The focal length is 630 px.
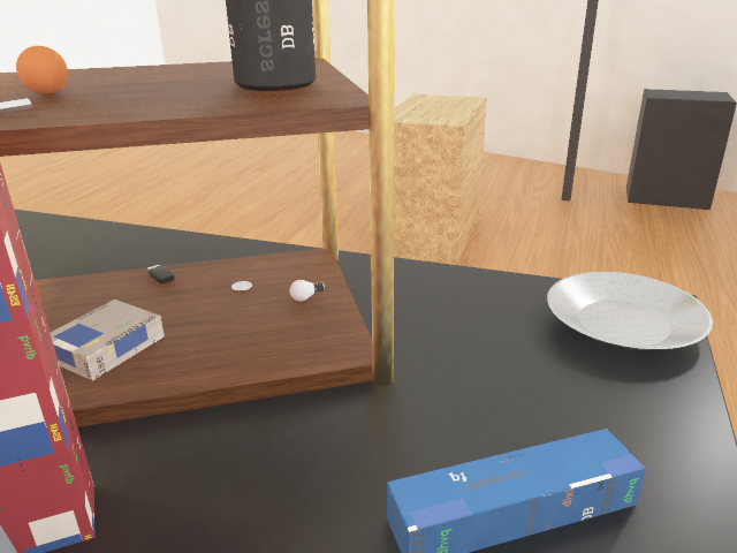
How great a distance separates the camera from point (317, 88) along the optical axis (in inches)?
21.79

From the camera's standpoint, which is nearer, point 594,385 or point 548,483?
point 548,483

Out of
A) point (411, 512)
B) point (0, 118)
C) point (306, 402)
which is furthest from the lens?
point (306, 402)

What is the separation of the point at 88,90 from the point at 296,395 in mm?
334

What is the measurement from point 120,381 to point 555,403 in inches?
15.70

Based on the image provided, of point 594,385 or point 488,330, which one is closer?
point 594,385

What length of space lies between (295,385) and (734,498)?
366 mm

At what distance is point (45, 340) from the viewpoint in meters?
0.40

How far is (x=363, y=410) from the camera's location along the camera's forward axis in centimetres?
56.3

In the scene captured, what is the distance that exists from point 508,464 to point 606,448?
0.252 feet

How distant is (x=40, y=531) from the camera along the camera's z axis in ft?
1.39

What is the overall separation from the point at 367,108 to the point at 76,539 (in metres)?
0.38

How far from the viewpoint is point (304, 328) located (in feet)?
2.15

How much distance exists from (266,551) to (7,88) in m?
0.47

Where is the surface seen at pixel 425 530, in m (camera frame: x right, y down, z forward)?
(0.037, 0.164, 0.403)

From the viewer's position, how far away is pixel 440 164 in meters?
2.45

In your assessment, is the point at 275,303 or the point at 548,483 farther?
the point at 275,303

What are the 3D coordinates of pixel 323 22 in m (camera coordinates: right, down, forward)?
(-0.051, -0.284, 0.701)

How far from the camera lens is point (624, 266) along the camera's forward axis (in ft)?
8.50

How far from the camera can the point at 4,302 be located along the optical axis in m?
0.35

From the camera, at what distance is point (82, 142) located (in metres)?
0.45

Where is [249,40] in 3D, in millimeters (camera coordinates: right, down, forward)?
(-100, -197, 524)

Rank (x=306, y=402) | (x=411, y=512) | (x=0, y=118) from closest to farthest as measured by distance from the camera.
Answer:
(x=411, y=512) < (x=0, y=118) < (x=306, y=402)
